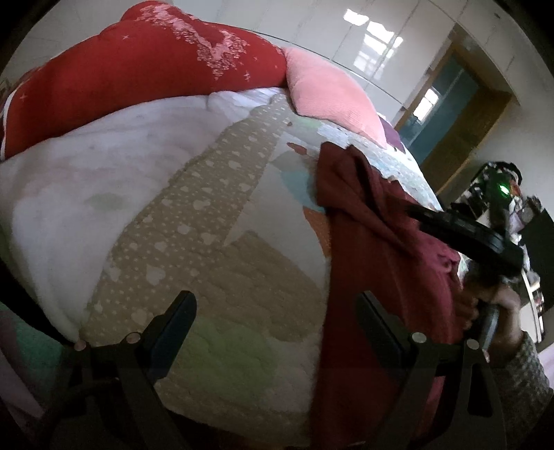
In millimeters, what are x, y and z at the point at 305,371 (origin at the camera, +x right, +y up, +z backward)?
(26, -123, -158)

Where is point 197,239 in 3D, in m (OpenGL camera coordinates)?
(-0.074, -0.006, -0.191)

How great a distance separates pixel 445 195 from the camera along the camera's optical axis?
2012 mm

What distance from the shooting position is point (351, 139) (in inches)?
22.21

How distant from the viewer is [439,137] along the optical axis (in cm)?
233.0

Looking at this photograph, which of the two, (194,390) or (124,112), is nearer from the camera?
(194,390)

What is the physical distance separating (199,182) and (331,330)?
21.7 centimetres

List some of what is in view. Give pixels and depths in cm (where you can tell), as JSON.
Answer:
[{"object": "pink pillow", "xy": [329, 93], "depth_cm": 51.9}, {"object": "red patterned pillow", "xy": [139, 66]}, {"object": "doorway", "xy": [447, 104]}]

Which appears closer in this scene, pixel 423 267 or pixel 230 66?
pixel 423 267

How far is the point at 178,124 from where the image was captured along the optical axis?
0.940 ft

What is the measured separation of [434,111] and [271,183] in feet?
11.238

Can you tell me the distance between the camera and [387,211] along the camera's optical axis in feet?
0.993

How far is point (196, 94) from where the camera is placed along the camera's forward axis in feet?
1.219

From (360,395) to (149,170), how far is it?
32.8 centimetres

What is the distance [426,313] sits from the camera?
0.232 metres

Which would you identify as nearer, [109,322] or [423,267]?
[109,322]

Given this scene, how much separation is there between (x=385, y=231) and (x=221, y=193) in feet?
0.755

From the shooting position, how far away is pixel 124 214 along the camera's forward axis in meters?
0.167
